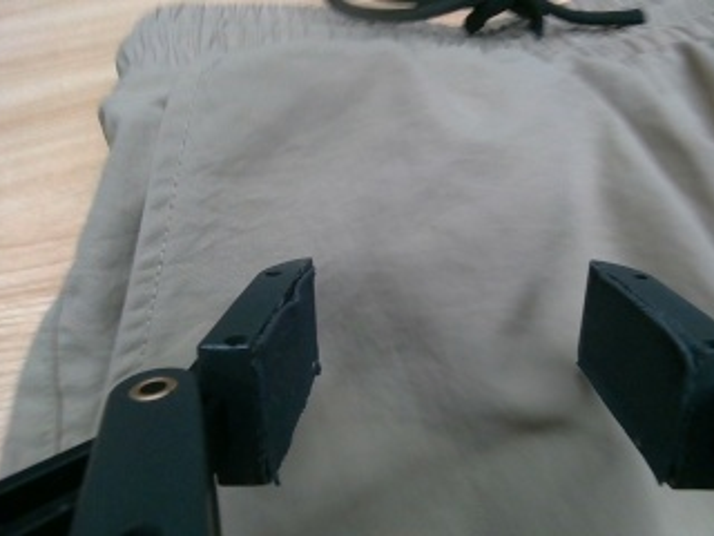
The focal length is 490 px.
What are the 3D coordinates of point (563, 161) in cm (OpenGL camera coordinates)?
(6.8, 3.5, -15.4)

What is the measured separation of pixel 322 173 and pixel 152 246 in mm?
55

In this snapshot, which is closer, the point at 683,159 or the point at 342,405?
the point at 342,405

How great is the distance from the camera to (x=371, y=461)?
96 mm

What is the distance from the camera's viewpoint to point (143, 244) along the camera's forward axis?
13.3 cm

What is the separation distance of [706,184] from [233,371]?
15.9 cm

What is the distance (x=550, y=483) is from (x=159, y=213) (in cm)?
12.0

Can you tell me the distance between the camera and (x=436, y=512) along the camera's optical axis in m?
0.09

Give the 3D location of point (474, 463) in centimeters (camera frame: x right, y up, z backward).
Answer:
(2.4, -3.9, -9.5)

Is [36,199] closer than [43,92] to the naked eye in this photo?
Yes

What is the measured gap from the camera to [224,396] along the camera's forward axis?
0.231 feet

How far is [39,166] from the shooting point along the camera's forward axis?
0.17 metres

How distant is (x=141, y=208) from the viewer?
14.7 centimetres

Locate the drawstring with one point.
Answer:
[487,12]

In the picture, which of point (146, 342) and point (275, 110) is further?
point (275, 110)

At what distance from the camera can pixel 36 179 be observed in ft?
0.55

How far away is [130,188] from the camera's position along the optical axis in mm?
153

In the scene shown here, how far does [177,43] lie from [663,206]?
18.6cm
